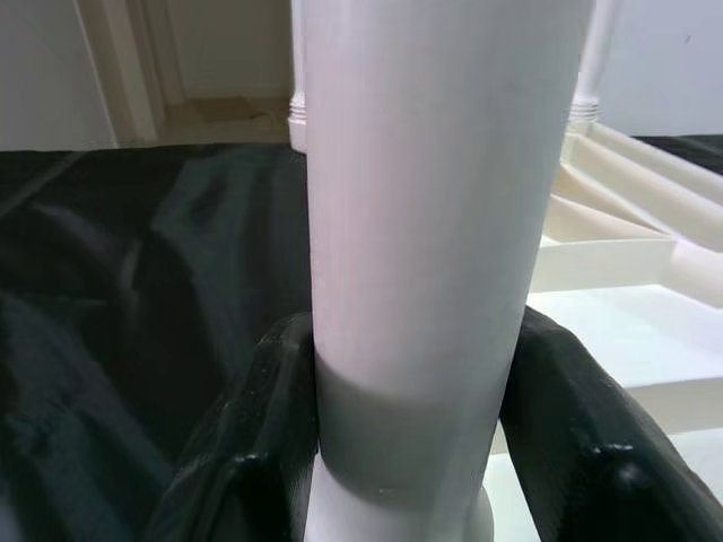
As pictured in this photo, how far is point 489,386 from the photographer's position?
0.235 feet

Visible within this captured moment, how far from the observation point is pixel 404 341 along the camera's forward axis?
6.4 cm

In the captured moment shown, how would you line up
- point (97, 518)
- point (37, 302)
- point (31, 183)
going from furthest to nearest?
point (31, 183), point (37, 302), point (97, 518)

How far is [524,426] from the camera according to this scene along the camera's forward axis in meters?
0.07

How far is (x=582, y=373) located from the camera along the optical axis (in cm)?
6.6

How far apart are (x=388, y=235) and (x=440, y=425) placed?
3.2 cm

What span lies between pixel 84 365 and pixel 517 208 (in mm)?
285

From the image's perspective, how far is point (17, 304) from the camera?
12.51 inches

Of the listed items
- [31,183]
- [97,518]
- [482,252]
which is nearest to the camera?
[482,252]

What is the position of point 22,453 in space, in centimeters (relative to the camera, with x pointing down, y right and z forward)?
(8.6, -16.3, 21.8)

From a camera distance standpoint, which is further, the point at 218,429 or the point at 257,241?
the point at 257,241

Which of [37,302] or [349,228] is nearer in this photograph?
[349,228]

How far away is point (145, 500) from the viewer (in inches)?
7.80

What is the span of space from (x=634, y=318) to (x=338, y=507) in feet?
0.94

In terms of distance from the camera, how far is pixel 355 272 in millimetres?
62

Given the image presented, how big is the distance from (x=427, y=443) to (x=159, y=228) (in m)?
0.40

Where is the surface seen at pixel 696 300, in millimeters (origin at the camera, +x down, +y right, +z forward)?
(21, 232, 323)

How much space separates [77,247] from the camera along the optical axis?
0.39 m

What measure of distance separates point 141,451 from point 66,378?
3.05 inches

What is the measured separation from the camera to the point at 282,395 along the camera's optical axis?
6.5 centimetres

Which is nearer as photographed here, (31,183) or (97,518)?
(97,518)

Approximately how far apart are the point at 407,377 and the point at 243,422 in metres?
0.02

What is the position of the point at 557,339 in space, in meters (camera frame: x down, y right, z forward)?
(0.011, 0.031, 0.074)
